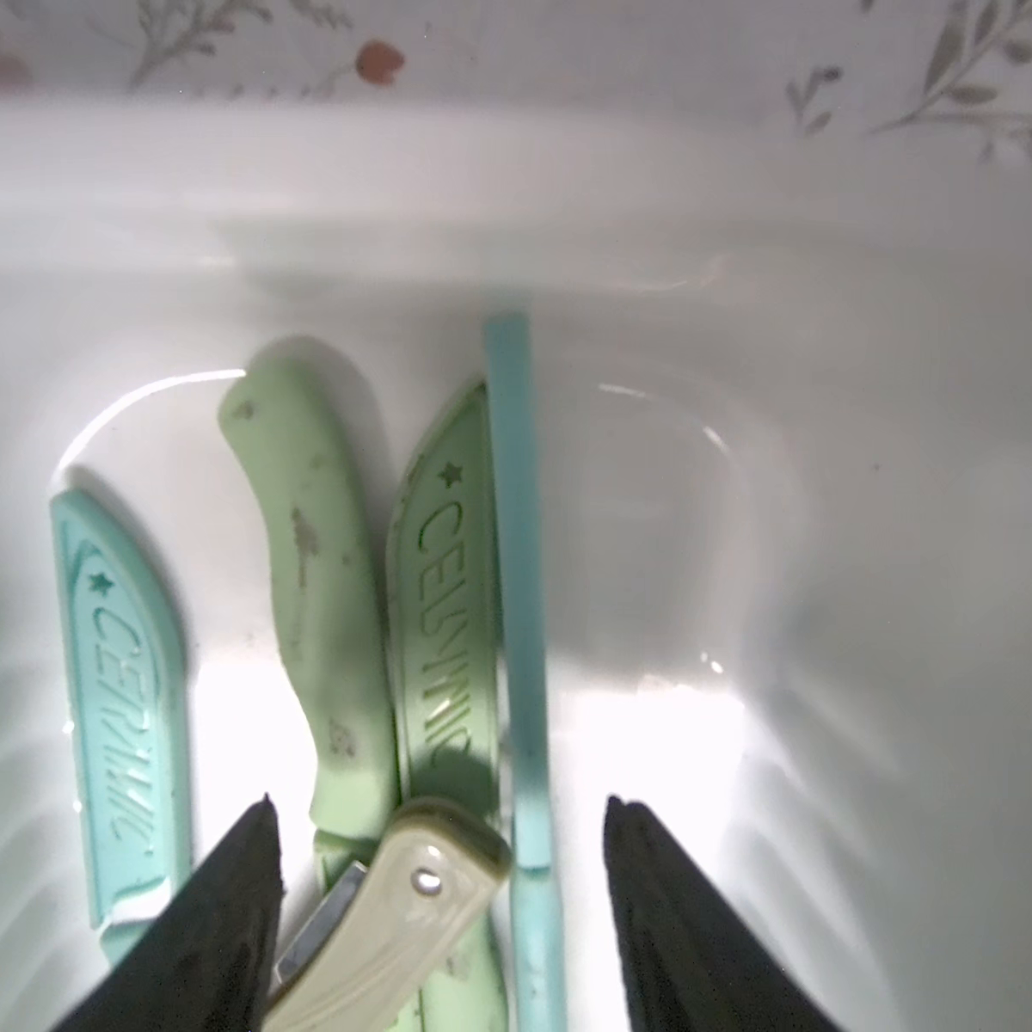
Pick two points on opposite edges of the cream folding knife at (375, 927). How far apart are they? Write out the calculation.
Physical span: about 2.4 cm
Endpoints: (332, 890), (429, 972)
Apparent span = sqrt((429 - 332)^2 + (972 - 890)^2) = 127 px
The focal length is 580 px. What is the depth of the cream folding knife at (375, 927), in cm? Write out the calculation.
Depth = focal length * physical span / apparent span = 580 * 2.4 / 127 = 11.0 cm
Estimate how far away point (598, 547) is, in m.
0.10
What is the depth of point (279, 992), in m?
0.11
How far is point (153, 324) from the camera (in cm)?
9.3
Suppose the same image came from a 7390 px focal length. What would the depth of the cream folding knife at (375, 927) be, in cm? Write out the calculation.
Depth = focal length * physical span / apparent span = 7390 * 2.4 / 127 = 139.7 cm
